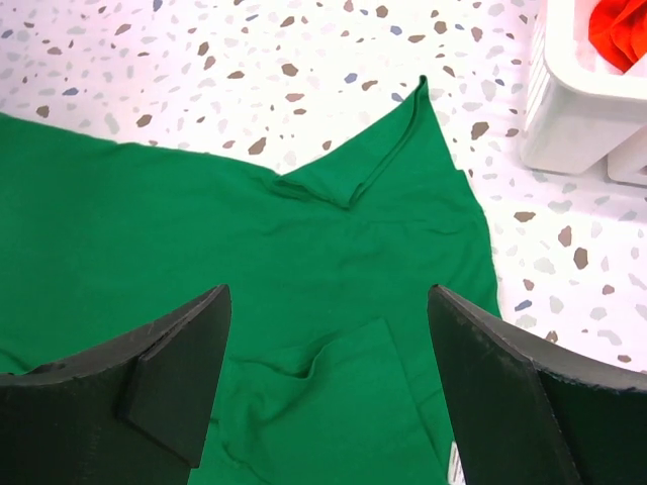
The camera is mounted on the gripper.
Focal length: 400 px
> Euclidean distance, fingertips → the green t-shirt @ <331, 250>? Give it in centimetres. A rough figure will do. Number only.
22
